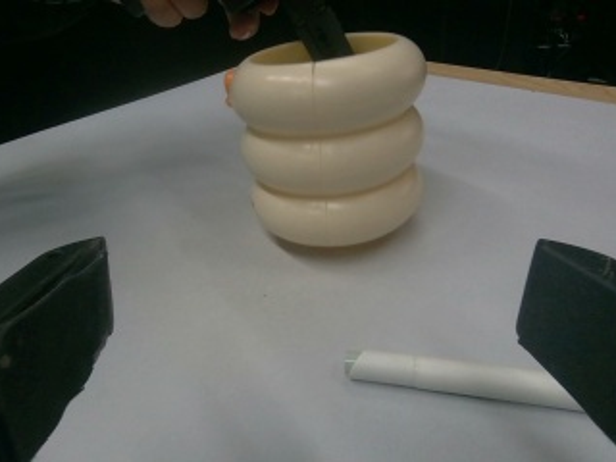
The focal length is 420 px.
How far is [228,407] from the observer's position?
17.6 centimetres

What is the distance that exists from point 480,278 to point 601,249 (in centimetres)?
6.8

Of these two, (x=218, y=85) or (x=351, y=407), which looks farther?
(x=218, y=85)

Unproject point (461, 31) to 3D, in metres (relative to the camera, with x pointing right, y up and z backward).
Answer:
(0.530, 0.696, -1.506)

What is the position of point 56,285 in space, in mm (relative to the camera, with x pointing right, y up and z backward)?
(-41, -9, -65)

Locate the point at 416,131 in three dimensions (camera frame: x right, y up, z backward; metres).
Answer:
(0.055, 0.051, -0.222)

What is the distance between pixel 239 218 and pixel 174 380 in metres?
0.131

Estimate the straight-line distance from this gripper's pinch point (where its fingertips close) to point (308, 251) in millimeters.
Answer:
143

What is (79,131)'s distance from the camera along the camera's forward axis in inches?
19.14

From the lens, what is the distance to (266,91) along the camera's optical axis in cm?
19.7

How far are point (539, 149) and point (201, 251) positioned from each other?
0.258 meters

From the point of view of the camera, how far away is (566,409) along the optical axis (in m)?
0.165

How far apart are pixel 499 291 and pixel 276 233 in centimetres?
12.1

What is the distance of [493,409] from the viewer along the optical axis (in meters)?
0.167

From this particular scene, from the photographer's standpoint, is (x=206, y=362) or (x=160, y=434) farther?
(x=206, y=362)

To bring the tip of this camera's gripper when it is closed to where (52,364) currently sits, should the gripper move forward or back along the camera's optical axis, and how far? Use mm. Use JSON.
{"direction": "back", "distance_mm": 50}

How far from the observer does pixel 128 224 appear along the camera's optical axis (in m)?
0.303

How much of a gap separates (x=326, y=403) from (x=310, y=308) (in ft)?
0.177

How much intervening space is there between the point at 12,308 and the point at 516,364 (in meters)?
0.185

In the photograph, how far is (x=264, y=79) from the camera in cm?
19.8

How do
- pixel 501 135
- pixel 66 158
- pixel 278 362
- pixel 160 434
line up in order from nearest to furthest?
pixel 160 434, pixel 278 362, pixel 501 135, pixel 66 158

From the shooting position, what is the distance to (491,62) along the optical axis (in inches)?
58.68

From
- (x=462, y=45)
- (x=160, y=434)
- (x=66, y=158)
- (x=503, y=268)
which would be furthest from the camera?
(x=462, y=45)

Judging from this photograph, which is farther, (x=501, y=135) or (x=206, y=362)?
(x=501, y=135)

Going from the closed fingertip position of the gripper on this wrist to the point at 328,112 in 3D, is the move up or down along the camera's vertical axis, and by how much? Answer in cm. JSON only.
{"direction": "up", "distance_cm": 6.1}

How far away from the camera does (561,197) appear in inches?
10.80

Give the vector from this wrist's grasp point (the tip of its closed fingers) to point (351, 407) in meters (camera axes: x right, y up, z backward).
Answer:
(0.019, -0.065, -0.060)
